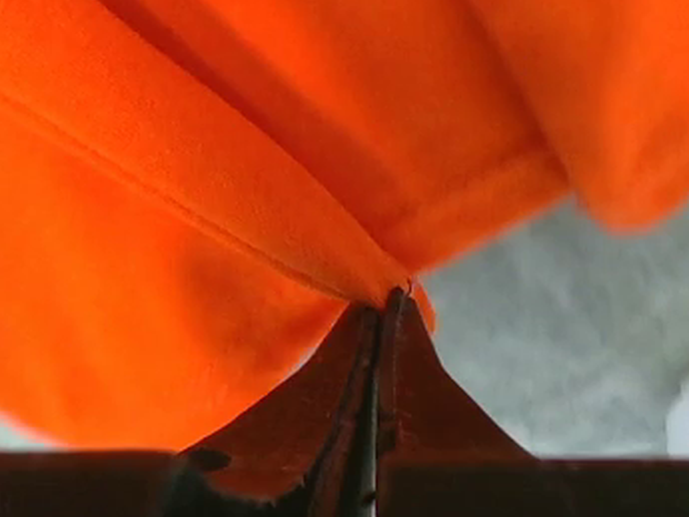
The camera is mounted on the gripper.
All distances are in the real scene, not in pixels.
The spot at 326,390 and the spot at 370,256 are 2.1 in apart.
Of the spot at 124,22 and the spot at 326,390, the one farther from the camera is the spot at 124,22.
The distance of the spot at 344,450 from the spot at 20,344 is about 4.1 in.
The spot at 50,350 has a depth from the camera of 6.6 in.
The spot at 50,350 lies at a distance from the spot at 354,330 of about 3.0 in.
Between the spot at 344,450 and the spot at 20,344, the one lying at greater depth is the spot at 20,344.
